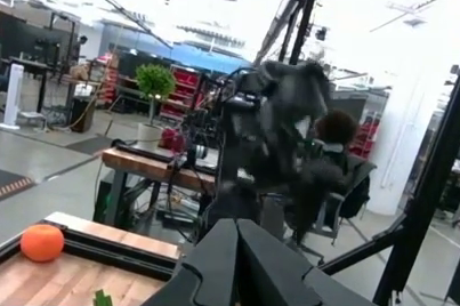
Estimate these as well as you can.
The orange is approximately 7cm in width.
